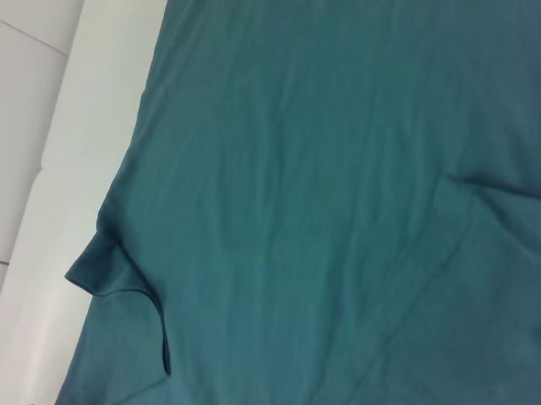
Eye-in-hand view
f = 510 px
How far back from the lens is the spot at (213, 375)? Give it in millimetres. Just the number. 392
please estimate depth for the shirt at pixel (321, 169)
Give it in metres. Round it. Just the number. 0.38
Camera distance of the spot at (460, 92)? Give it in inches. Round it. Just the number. 12
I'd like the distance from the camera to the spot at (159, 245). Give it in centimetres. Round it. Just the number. 50
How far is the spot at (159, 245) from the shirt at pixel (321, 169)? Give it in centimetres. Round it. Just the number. 21
